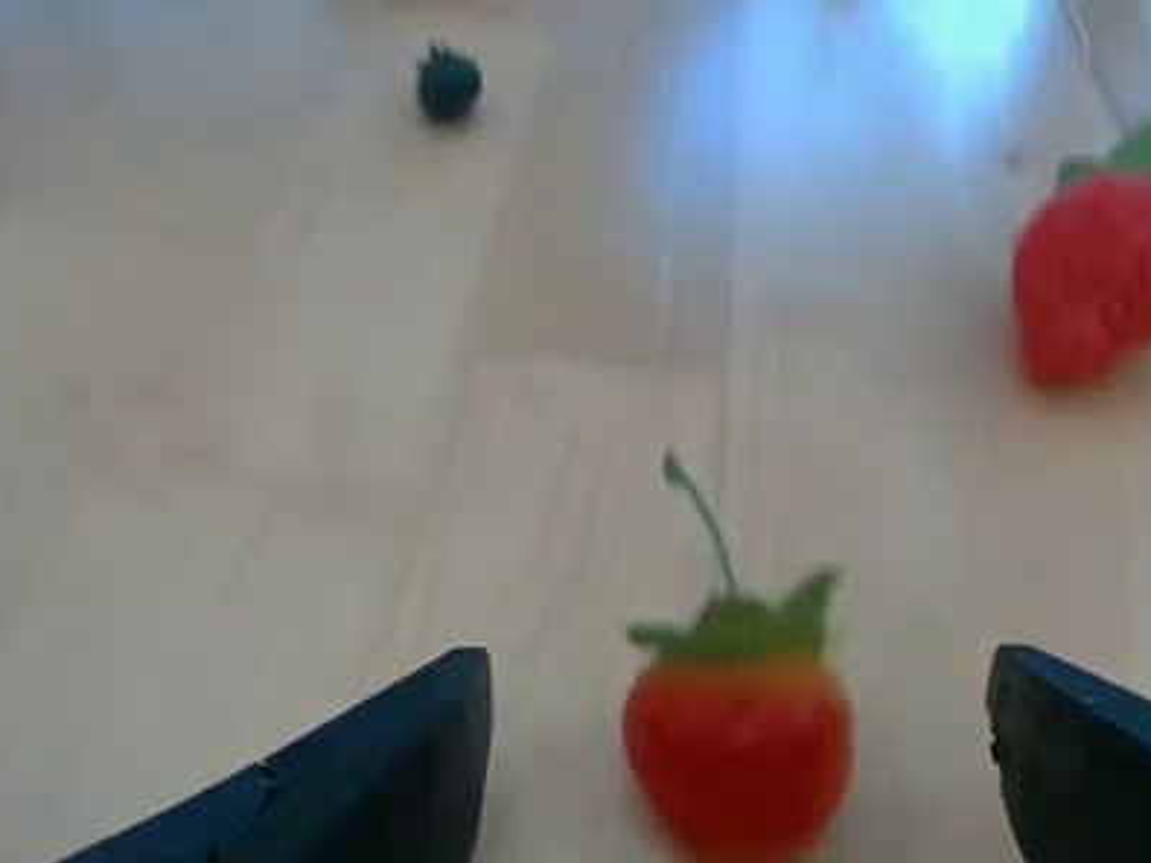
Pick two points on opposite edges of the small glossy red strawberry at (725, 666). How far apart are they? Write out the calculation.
Physical span ≈ 2.3 cm
Edge pixels: (645, 666), (831, 666)
Span in pixels = 831 − 645 = 186 px
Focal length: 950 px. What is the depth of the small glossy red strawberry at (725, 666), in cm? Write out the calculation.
Depth = focal length × physical span ÷ span in pixels = 950 × 2.3 ÷ 186 = 11.7 cm
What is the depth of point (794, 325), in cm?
18.7
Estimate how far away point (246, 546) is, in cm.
13.9
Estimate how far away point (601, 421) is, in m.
0.164
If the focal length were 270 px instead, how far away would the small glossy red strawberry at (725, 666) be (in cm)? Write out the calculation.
Depth = focal length × physical span ÷ span in pixels = 270 × 2.3 ÷ 186 = 3.3 cm
